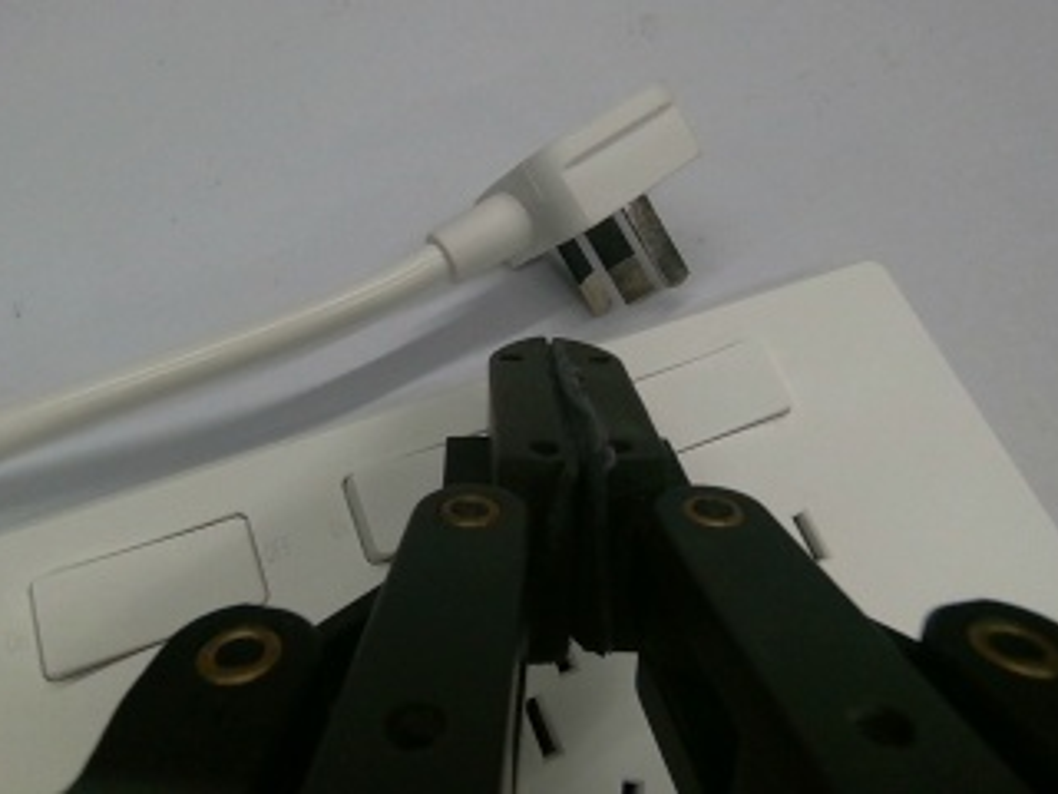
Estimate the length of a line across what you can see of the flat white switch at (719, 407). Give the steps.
Real span ~ 1.3 cm
Opposite edges: (701, 359), (730, 433)
Apparent span = sqrt((730 - 701)**2 + (433 - 359)**2) = 79 px
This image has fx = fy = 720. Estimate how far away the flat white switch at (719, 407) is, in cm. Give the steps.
Distance = focal length * real span / apparent span = 720 * 1.3 / 79 = 11.8 cm
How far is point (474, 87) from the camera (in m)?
0.17
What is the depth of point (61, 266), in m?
0.14
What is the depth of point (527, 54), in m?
0.18
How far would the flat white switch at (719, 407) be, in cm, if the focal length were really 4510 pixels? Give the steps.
Distance = focal length * real span / apparent span = 4510 * 1.3 / 79 = 74.2 cm
